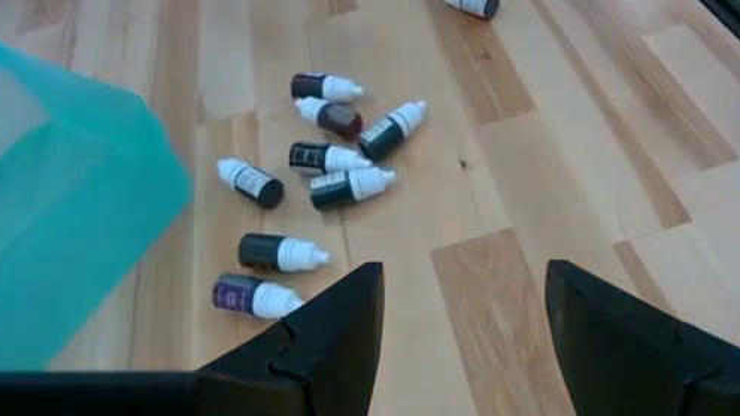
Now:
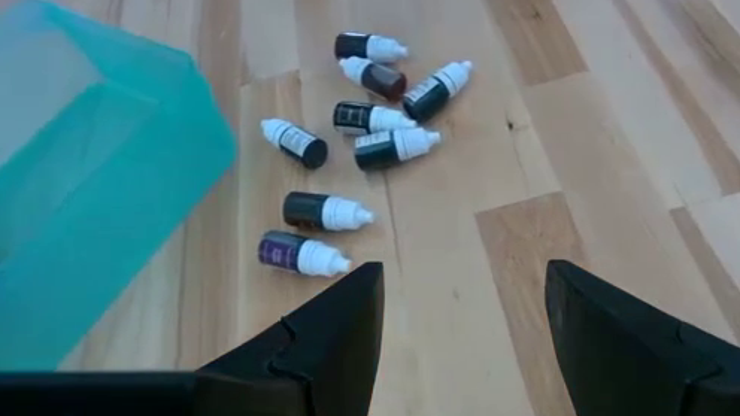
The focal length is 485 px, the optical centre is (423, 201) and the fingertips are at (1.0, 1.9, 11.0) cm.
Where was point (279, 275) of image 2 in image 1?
[234, 319]
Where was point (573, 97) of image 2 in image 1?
[523, 136]
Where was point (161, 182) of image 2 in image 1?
[112, 226]
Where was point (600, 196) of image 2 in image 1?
[549, 231]
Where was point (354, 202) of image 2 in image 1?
[310, 242]
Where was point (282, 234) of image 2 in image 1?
[237, 277]
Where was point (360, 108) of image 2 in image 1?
[316, 148]
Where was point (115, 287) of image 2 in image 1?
[62, 335]
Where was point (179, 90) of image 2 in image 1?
[132, 131]
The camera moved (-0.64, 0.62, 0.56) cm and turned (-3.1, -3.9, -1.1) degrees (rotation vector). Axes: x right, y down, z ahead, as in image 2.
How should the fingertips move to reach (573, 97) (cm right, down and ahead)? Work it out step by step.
Same point in image 1: (523, 136)
Lens distortion: small
Without the rotation = (523, 136) rotated by (3.1, 3.9, 1.1) degrees = (561, 110)
Parallax in y = 110 - 97 = 13 px
Pixels from centre = 110 - 201 = -91 px
Depth = (focal length * move down - pixels from centre * move ahead) / parallax = (485 * 0.62 - (-91) * 0.56) / 13 = (300.7 - (-50.96)) / 13 = 351.66 / 13 = 27.1 cm
Right of the camera = (x - centre x) * depth / focal length = (573 - 423) * 27.1 / 485 = 8.4 cm
Down from the camera = (y - centre y) * depth / focal length = (97 - 201) * 27.1 / 485 = -5.8 cm
Offset = (right, down, depth) - fingertips = (8.4, -5.8, 27.1) - (1.0, 1.9, 11.0) = (7.4, -7.7, 16.1) cm
Between the fingers? no
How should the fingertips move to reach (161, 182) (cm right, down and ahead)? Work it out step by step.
Same point in image 1: (112, 226)
Lens distortion: small
Without the rotation = (112, 226) rotated by (3.1, 3.9, 1.1) degrees = (157, 194)
Parallax in y = 194 - 182 = 12 px
Pixels from centre = 194 - 201 = -7 px
Depth = (focal length * move down - pixels from centre * move ahead) / parallax = (485 * 0.62 - (-7) * 0.56) / 12 = (300.7 - (-3.92)) / 12 = 304.62 / 12 = 25.4 cm
Right of the camera = (x - centre x) * depth / focal length = (161 - 423) * 25.4 / 485 = -13.7 cm
Down from the camera = (y - centre y) * depth / focal length = (182 - 201) * 25.4 / 485 = -1.0 cm
Offset = (right, down, depth) - fingertips = (-13.7, -1.0, 25.4) - (1.0, 1.9, 11.0) = (-14.7, -2.9, 14.4) cm
Between the fingers? no
